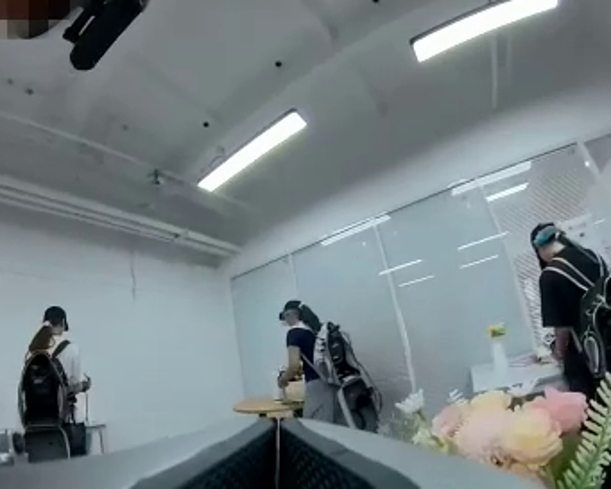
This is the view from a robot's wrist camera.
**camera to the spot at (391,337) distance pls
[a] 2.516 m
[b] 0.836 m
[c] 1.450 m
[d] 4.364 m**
a

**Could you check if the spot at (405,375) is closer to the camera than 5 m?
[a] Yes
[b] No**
a

